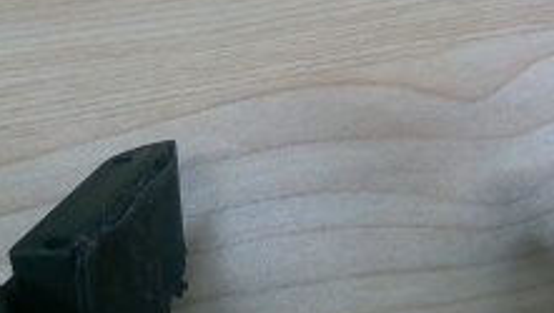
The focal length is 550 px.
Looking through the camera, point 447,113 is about 11.3 cm away.
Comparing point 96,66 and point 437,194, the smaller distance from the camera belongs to point 437,194.
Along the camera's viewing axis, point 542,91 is 11.4 cm out.
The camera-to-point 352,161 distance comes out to 11.1 cm.
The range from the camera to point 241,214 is 10.9 cm.
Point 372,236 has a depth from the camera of 10.3 cm.
